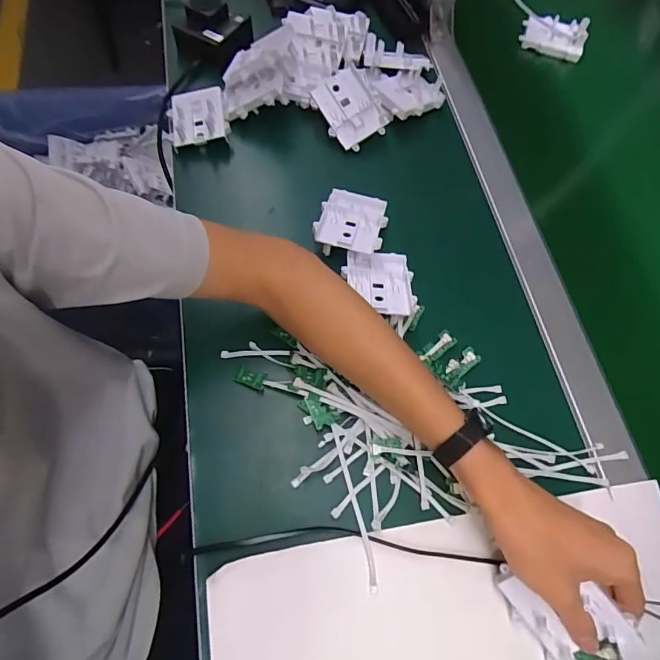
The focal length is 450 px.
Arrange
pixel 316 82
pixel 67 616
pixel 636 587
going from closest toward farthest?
pixel 636 587 < pixel 67 616 < pixel 316 82

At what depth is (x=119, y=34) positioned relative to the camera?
4.269 ft

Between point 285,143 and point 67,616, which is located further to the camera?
point 285,143

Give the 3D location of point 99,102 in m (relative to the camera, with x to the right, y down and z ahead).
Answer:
(-0.403, -0.397, 0.787)

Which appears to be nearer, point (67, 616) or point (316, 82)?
point (67, 616)

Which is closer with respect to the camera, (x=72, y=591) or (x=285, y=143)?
(x=72, y=591)

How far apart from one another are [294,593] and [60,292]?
0.277 metres

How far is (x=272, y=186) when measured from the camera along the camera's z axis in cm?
52.2

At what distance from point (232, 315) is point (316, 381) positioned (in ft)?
0.343

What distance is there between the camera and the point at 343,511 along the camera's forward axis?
36.8 cm

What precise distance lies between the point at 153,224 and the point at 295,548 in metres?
0.267

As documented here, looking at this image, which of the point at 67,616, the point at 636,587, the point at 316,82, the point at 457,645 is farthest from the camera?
the point at 316,82

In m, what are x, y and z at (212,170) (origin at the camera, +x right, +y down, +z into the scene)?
(-0.136, -0.184, 0.521)

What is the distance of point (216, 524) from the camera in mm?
360

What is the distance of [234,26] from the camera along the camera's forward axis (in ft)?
1.814

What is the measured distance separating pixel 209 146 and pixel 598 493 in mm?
521

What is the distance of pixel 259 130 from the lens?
0.535 meters

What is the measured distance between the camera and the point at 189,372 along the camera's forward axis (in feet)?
1.346

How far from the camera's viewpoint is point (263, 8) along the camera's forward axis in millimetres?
632

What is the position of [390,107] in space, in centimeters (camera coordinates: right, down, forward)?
(7.0, -25.8, 52.3)

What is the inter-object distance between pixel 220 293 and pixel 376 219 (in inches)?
7.92

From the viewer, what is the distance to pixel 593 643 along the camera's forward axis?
0.317m

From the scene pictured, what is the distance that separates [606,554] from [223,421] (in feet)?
0.996
